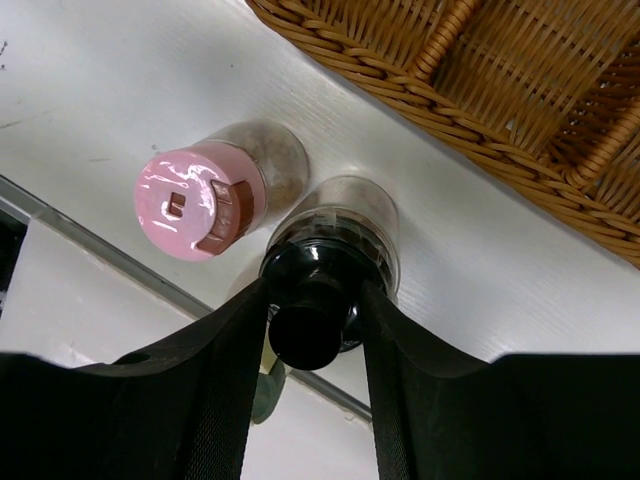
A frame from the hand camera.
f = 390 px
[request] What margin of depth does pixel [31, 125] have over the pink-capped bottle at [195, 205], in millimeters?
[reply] Roughly 113 millimetres.
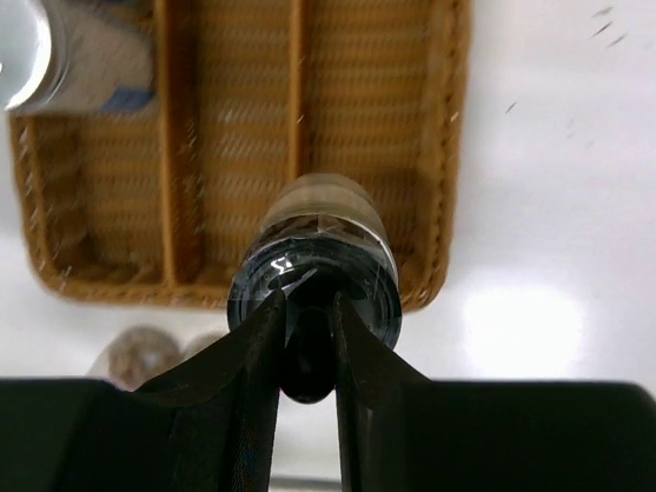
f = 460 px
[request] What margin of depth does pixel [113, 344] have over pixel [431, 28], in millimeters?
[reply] Roughly 98 millimetres.
